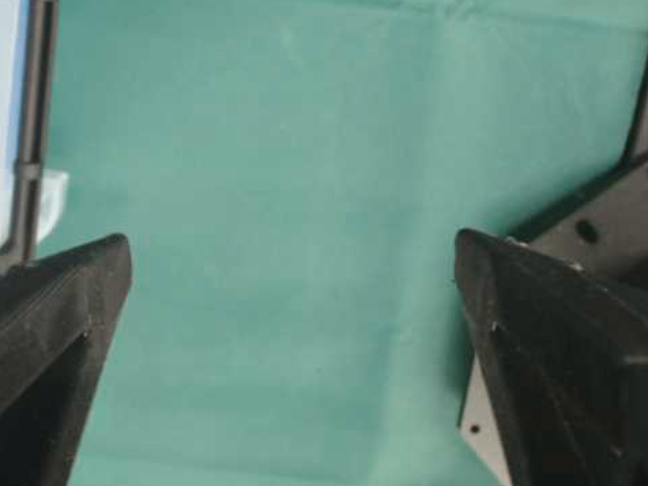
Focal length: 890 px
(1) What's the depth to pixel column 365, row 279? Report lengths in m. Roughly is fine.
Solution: I'd say 0.42m.
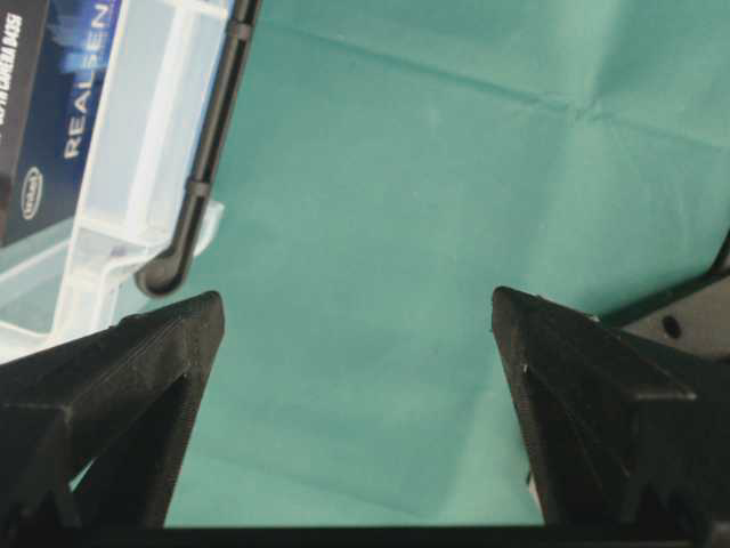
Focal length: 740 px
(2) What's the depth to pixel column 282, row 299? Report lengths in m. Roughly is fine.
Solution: I'd say 0.41m.
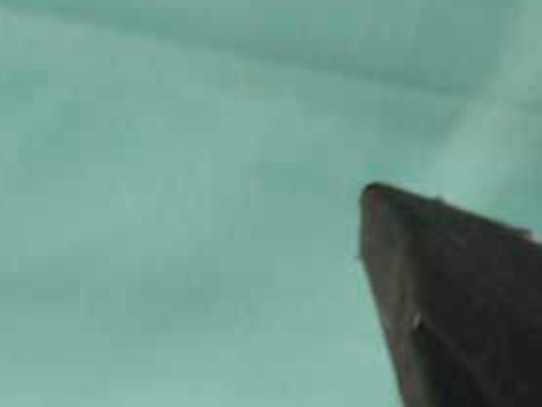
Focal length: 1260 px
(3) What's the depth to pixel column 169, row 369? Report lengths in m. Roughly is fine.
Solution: I'd say 0.44m.
